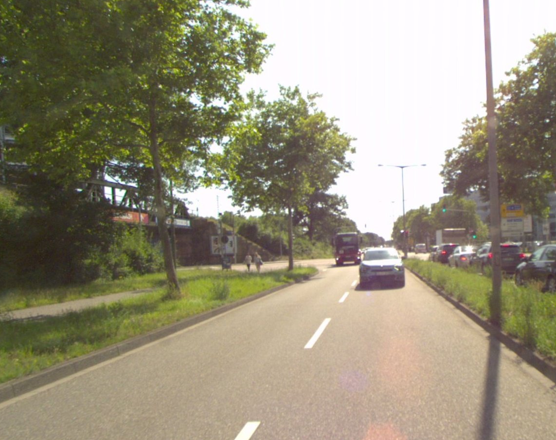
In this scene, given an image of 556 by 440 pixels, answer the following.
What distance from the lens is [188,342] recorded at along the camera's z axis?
8.98 m

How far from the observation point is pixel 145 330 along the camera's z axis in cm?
948

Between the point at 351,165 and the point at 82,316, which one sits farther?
the point at 351,165

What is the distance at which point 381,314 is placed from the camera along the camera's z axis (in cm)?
1052

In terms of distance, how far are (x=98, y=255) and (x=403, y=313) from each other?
882 inches

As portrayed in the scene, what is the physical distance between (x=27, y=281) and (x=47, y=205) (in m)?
3.96

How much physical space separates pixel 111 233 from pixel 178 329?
18.0 meters

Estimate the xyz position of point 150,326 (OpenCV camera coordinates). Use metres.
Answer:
(-2.54, 2.29, 10.13)

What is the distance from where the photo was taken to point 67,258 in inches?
1083

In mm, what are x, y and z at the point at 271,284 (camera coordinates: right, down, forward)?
(-43, 2814, 19525)

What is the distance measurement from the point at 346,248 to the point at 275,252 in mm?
29630

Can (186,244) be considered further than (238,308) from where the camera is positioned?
Yes

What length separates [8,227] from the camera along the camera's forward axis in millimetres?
24436

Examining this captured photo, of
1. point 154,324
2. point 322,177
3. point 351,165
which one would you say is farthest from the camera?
point 351,165

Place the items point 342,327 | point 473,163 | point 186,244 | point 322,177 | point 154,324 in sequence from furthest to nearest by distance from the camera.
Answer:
point 186,244
point 473,163
point 322,177
point 154,324
point 342,327

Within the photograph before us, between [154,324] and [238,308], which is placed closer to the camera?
[154,324]

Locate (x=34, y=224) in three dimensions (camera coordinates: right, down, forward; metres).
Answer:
(-11.09, 0.34, 24.44)

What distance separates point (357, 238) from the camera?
43207 millimetres

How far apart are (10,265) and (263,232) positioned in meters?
47.5

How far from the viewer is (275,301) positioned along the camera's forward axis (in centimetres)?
1547

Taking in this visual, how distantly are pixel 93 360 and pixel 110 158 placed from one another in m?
10.0

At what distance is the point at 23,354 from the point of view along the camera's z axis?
7977 millimetres

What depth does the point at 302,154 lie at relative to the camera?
2651 cm
